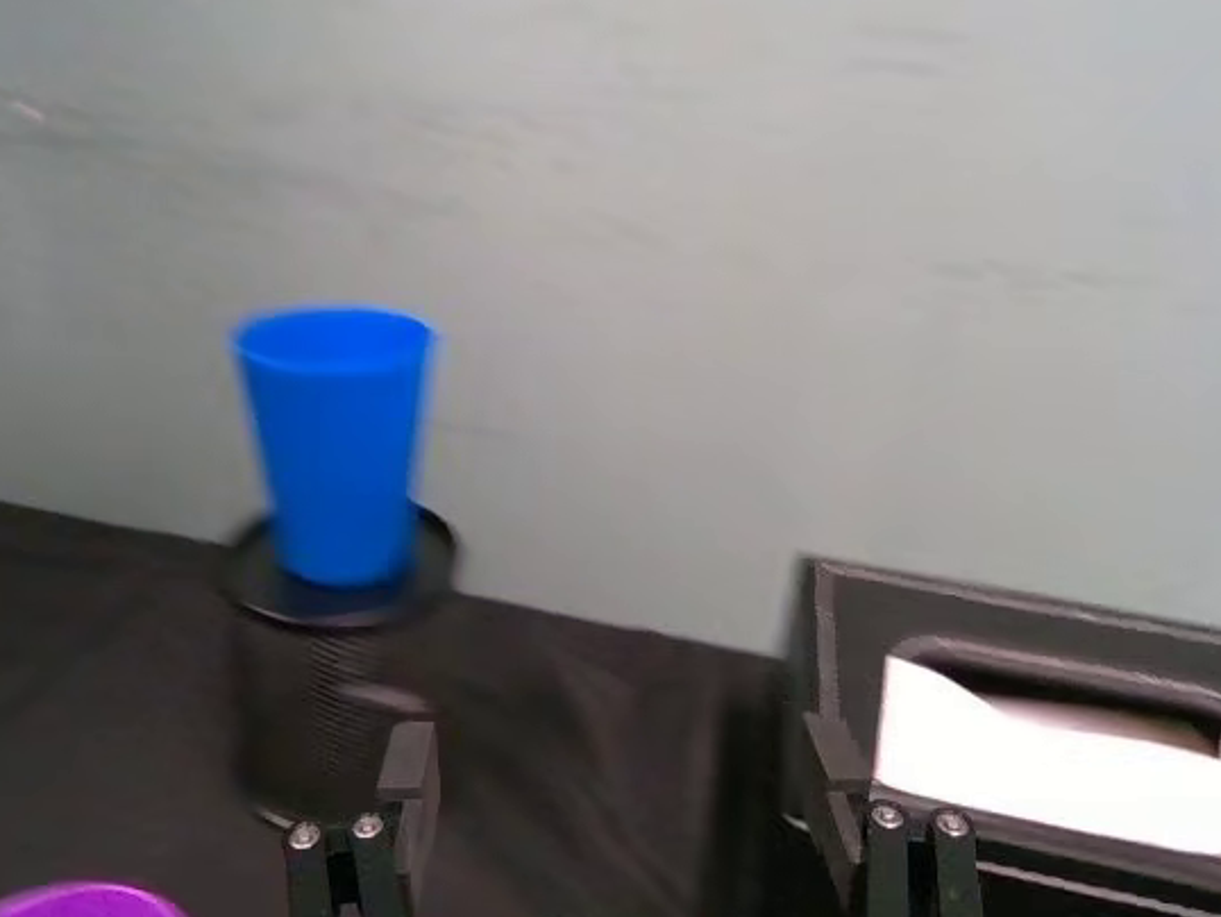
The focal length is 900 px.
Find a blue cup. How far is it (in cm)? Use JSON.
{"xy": [332, 375], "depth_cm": 25.9}
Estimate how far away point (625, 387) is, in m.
0.71
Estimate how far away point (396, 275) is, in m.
0.72
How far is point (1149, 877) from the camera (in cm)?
21.2
